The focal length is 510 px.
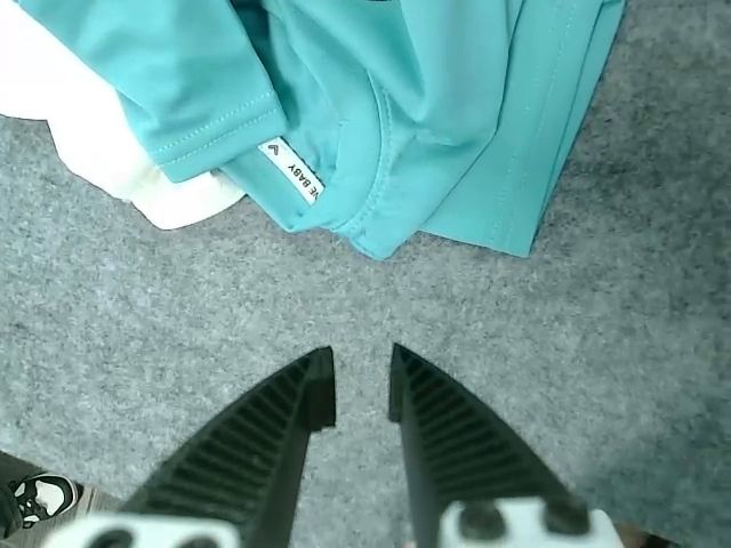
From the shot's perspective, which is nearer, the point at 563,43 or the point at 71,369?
the point at 563,43

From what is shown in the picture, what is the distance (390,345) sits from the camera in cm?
24.7

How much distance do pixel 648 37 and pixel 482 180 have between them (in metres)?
0.08

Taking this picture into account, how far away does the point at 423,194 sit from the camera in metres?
0.22

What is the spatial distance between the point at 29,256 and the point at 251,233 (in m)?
0.12

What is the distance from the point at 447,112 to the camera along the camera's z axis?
19.9cm

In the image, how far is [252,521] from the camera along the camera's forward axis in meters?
0.08

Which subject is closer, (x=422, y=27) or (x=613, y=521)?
(x=422, y=27)

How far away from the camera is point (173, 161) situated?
21.5 centimetres

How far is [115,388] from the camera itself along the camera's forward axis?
0.27 metres

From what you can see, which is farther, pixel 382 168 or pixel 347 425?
pixel 347 425

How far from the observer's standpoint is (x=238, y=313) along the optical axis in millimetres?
256

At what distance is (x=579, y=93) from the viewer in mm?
211

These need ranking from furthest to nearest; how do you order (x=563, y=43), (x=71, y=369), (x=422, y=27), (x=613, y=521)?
(x=71, y=369) → (x=613, y=521) → (x=563, y=43) → (x=422, y=27)

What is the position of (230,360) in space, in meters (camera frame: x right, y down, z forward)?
(-0.068, 0.043, 0.262)

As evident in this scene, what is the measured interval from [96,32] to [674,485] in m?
0.30

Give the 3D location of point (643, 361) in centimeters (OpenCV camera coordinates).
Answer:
(12.3, 3.8, 22.8)

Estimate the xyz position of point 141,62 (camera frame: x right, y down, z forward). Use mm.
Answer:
(-82, -79, 191)

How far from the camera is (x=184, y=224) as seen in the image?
0.782ft

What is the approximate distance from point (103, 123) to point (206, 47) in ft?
0.18

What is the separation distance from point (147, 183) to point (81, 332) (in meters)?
0.10

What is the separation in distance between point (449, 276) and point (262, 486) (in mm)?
165

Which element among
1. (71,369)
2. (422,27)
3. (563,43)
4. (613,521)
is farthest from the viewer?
(71,369)
